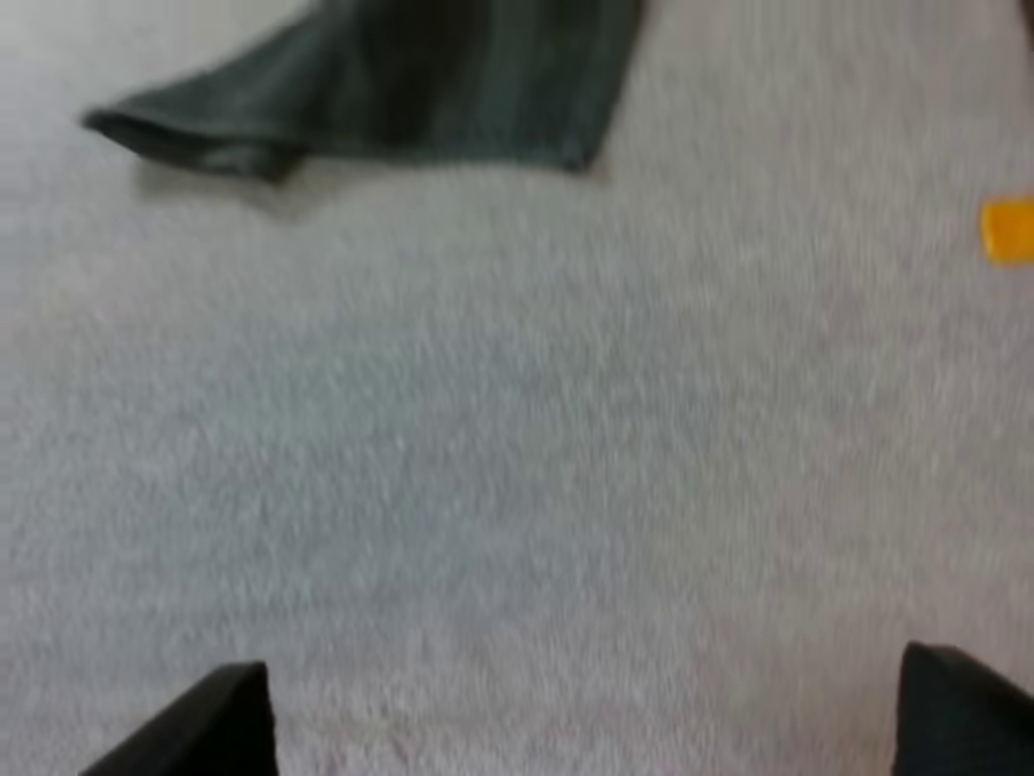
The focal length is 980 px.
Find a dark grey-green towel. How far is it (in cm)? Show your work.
Pixel: (367, 80)
Endpoints: (129, 97), (621, 78)
Size in pixels = √((621 − 129)² + (97 − 78)²) = 492 px
Actual size ≈ 21.4 cm
Distance = focal length × actual size / size in pixels = 980 × 21.4 / 492 = 42.6 cm
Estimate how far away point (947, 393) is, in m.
0.337
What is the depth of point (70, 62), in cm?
47.6
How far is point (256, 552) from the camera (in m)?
0.366
